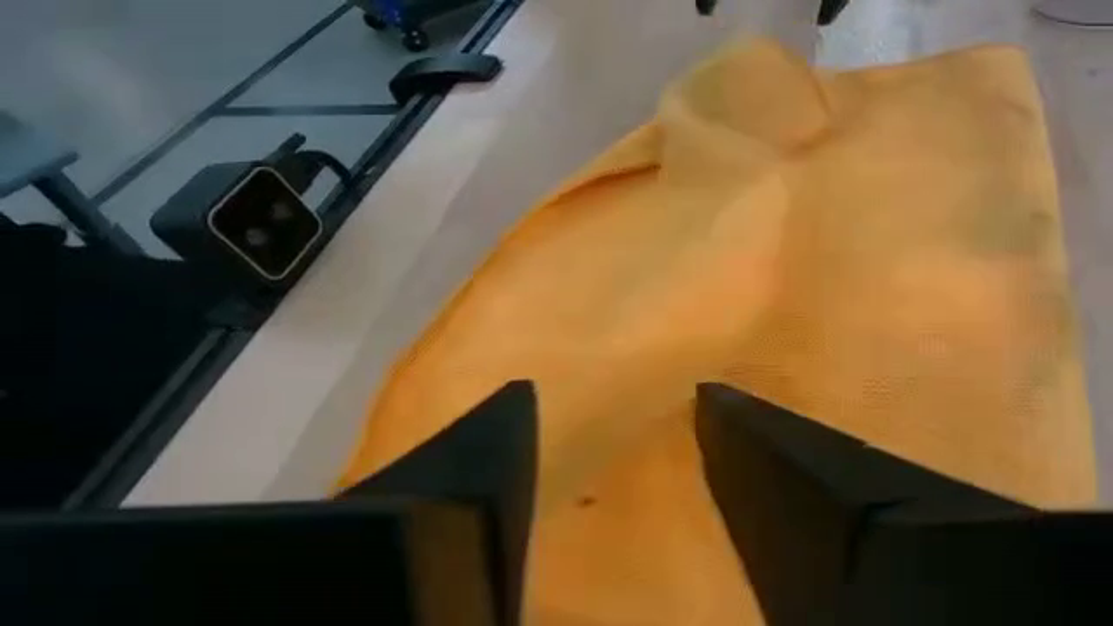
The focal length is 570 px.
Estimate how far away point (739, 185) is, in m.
0.204
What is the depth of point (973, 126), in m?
0.207
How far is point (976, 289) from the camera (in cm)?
15.9
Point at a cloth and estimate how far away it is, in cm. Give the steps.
Position in the image: (797, 251)
Endpoints: (385, 386), (1067, 287)
Span in pixels = sqrt((1067 - 385)^2 + (386 - 287)^2) = 689 px
True span: about 20.3 cm
Depth = focal length * true span / span in pixels = 570 * 20.3 / 689 = 16.8 cm
